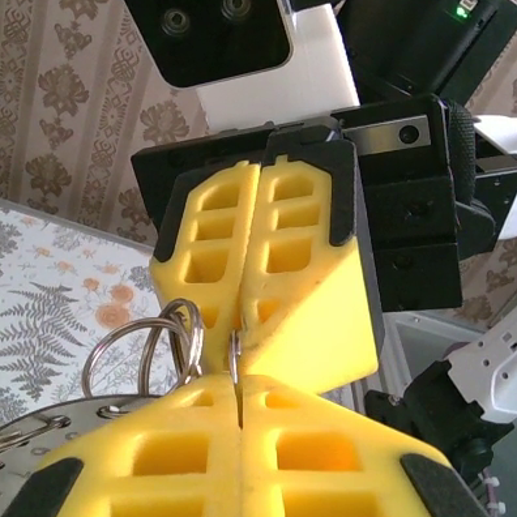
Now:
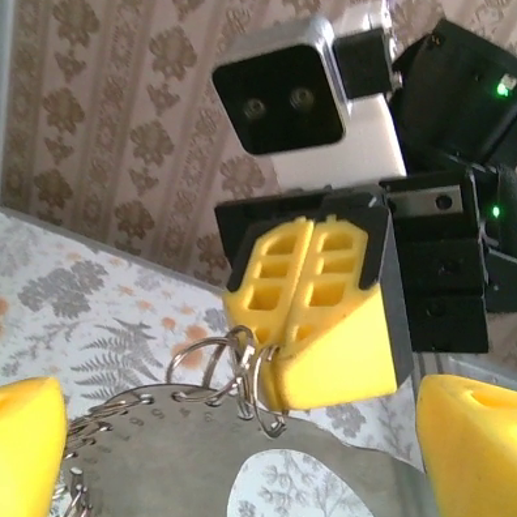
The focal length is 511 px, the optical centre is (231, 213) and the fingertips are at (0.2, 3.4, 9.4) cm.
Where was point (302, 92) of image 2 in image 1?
out of view
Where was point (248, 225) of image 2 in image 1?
[176, 175]
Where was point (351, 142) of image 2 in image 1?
[297, 66]
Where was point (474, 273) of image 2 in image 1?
[446, 216]
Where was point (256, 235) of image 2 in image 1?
[188, 188]
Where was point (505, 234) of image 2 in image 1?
[457, 176]
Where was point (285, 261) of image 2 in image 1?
[228, 217]
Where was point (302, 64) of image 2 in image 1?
out of view
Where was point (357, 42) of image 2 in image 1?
out of view
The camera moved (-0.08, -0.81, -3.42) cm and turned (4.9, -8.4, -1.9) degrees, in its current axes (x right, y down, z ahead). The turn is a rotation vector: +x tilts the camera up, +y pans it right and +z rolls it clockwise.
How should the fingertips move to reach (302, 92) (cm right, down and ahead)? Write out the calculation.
Same point in image 1: out of view, so can't triangulate
Depth ≈ 18.0 cm
Right of the camera = (x − centre x) × depth ÷ focal length = (302 − 231) × 18.0 ÷ 511 = 2.5 cm
Down from the camera = (y − centre y) × depth ÷ focal length = (92 − 213) × 18.0 ÷ 511 = -4.3 cm
From the fingertips = (right, down, depth) − fingertips = (2.5, -4.3, 18.0) − (0.2, 3.4, 9.4) = (2.3, -7.7, 8.6) cm
If I closed now, would that point be between the fingertips? no
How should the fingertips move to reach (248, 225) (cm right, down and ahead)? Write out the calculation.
Same point in image 1: (176, 175)
Lens distortion: small
Without the rotation = (176, 175) rotated by (-4.9, 8.4, 1.9) degrees = (252, 218)
Parallax in y = 218 − 225 = -7 px, too small to triangulate
Depth ≈ 20.8 cm
Right of the camera = (x − centre x) × depth ÷ focal length = (248 − 231) × 20.8 ÷ 511 = 0.7 cm
Down from the camera = (y − centre y) × depth ÷ focal length = (225 − 213) × 20.8 ÷ 511 = 0.5 cm
From the fingertips = (right, down, depth) − fingertips = (0.7, 0.5, 20.8) − (0.2, 3.4, 9.4) = (0.5, -2.9, 11.4) cm
If I closed now, would that point be between the fingertips? no
